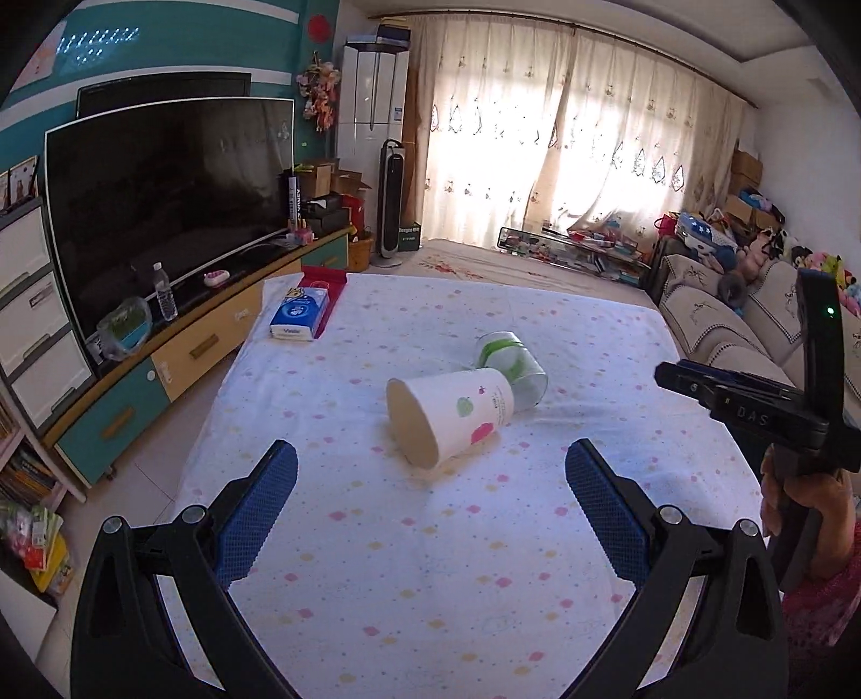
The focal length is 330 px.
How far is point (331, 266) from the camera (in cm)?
196.6
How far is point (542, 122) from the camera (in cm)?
210.0
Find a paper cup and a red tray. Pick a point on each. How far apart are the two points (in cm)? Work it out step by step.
Paper cup: pixel (437, 416), depth: about 22.0 cm
Red tray: pixel (336, 277), depth: about 44.5 cm
Gap in the image plane: about 20.1 cm
Depth gap = 44.5 - 22.0 = 22.5 cm
Distance = sqrt(gap in the image plane^2 + depth gap^2) = sqrt(20.1^2 + 22.5^2) = 30.2 cm
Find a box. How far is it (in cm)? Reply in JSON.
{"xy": [408, 234], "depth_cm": 261.8}
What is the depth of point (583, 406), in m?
0.319
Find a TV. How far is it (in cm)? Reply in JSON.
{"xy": [175, 183], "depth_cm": 98.5}
